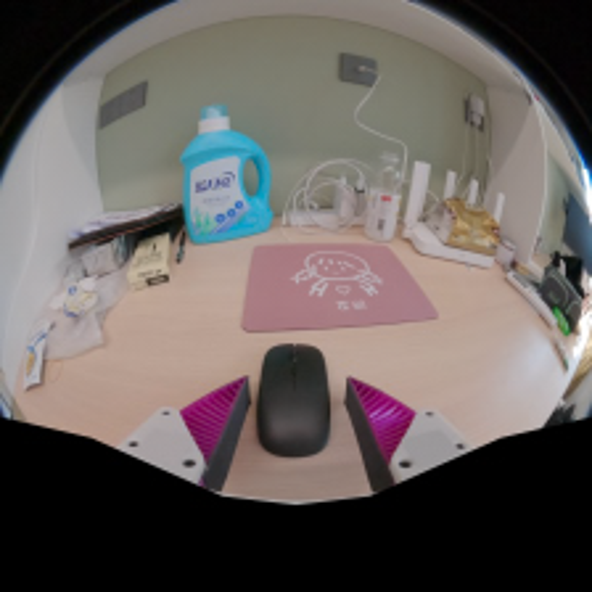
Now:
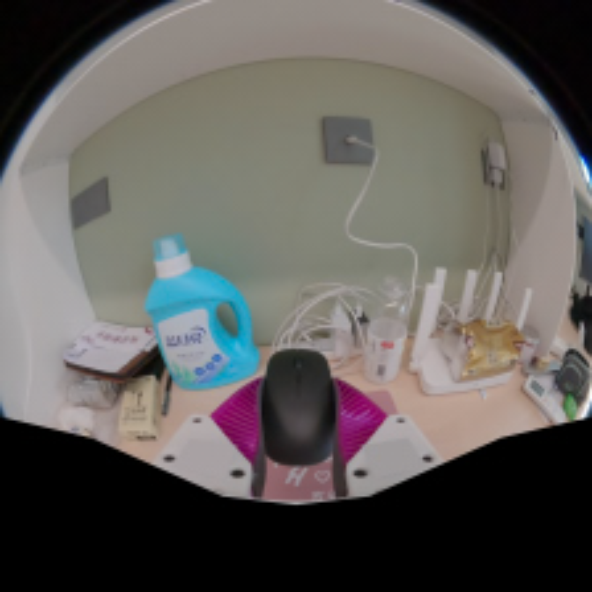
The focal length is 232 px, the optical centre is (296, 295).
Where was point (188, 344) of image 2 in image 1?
[217, 188]
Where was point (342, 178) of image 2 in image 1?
[351, 90]
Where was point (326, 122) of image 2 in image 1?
[343, 56]
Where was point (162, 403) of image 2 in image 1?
[176, 252]
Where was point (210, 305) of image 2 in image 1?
[242, 155]
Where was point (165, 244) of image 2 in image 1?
[210, 110]
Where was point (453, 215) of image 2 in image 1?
[437, 134]
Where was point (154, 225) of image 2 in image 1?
[189, 112]
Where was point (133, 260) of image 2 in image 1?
[160, 142]
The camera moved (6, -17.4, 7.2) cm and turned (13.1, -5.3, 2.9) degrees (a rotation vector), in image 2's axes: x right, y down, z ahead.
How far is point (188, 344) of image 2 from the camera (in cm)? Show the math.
Match in image 1: (217, 188)
Lens distortion: too large to triangulate
Depth by eye ≈ 34.2 cm
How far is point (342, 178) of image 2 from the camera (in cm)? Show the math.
Match in image 1: (351, 90)
Lens distortion: too large to triangulate
Depth by eye ≈ 35.9 cm
